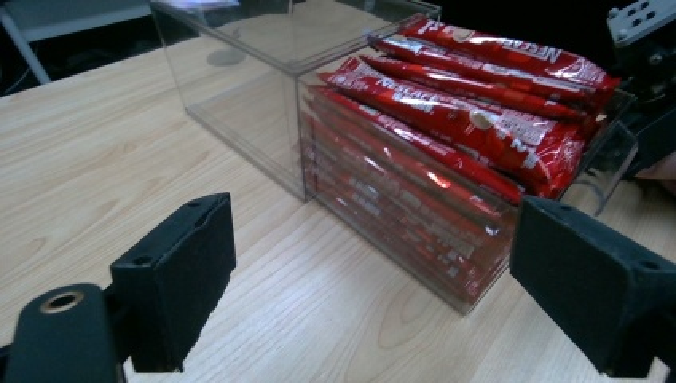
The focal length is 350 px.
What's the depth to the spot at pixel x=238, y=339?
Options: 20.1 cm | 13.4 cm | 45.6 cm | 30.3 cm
20.1 cm

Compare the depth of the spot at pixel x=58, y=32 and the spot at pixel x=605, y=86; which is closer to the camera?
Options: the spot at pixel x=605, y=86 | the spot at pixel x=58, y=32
the spot at pixel x=605, y=86

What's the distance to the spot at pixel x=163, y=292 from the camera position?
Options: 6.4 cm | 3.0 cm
6.4 cm

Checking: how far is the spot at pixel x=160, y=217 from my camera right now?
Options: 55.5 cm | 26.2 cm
26.2 cm

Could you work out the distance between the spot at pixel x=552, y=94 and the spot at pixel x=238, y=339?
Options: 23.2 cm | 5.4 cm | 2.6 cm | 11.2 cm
23.2 cm

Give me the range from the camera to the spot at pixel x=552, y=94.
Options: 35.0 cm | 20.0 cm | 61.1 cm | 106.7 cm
20.0 cm

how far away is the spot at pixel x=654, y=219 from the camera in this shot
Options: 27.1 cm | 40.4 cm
27.1 cm

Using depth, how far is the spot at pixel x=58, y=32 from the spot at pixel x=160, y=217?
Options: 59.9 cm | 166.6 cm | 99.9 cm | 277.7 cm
166.6 cm

